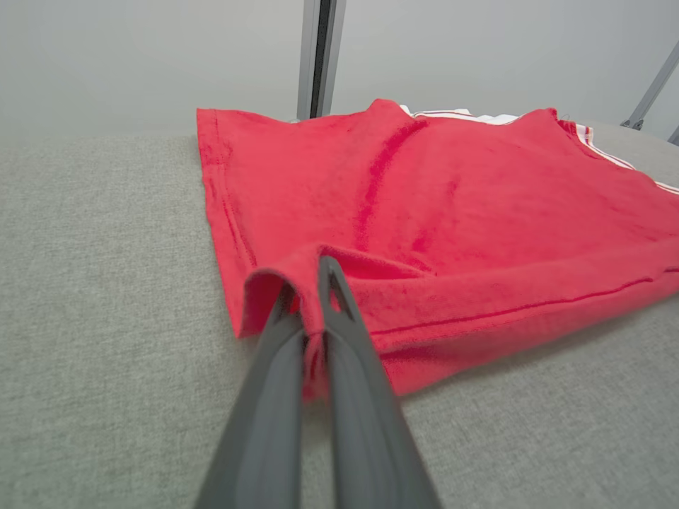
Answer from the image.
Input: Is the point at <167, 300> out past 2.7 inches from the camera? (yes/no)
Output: Yes.
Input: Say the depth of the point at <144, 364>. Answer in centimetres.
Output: 13.3
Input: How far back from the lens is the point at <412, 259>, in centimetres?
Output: 20.3
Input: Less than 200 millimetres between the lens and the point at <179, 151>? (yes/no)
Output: No.
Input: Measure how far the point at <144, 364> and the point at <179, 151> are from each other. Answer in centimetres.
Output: 20.6
